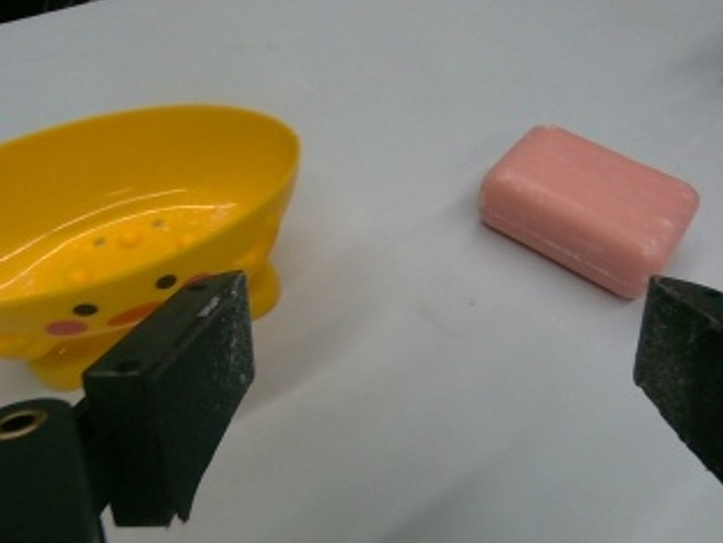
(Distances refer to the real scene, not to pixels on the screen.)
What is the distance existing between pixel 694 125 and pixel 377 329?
0.217 metres

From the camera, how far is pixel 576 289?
19.7 cm

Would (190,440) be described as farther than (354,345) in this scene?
No

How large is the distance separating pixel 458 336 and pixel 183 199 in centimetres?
11.5

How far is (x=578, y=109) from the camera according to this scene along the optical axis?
0.272 m

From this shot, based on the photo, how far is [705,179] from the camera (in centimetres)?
23.6

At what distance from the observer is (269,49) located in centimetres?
31.1

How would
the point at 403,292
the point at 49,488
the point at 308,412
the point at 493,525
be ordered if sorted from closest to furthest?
1. the point at 49,488
2. the point at 493,525
3. the point at 308,412
4. the point at 403,292

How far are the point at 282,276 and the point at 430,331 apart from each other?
0.064 m

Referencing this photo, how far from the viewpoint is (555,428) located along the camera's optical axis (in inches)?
6.42

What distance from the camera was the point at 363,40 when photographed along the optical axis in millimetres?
317

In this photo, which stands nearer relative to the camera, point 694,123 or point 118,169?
point 118,169

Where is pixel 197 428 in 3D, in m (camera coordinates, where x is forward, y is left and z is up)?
(0.072, 0.023, -0.022)

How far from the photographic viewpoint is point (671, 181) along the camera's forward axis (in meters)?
0.193

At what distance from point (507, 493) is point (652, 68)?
27.9cm

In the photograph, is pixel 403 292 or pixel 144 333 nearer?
pixel 144 333

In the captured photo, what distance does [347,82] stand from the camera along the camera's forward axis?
288 millimetres

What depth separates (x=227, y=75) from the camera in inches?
11.61

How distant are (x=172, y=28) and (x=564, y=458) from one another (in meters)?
0.333

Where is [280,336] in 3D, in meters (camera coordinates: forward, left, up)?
(0.188, 0.030, -0.024)

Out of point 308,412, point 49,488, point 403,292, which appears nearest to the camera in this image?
point 49,488

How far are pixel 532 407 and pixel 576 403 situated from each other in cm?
1.6

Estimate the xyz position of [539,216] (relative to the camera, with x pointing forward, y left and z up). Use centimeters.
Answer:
(19.1, -6.9, 2.2)
